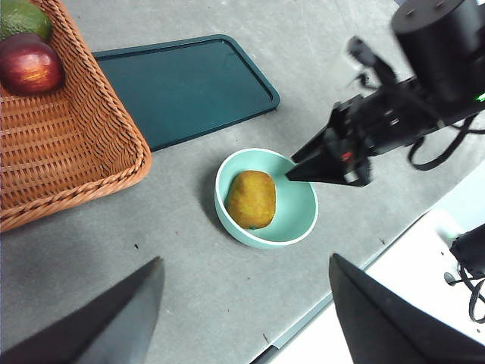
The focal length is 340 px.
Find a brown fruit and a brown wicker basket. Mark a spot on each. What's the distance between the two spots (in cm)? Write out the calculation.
Brown fruit: pixel (250, 199), depth: about 37.3 cm
Brown wicker basket: pixel (45, 136), depth: about 36.4 cm
Difference in the image plane: about 22.5 cm
Depth difference = 37.3 - 36.4 = 0.9 cm
Distance = sqrt(difference in the image plane^2 + depth difference^2) = sqrt(22.5^2 + 0.9^2) = 22.5 cm
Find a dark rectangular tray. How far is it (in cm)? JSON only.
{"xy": [183, 84], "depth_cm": 48.6}
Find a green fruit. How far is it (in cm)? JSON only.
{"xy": [19, 14], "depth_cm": 36.2}
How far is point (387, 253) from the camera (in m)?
0.462
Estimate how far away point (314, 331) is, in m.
0.370
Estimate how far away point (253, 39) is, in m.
0.610
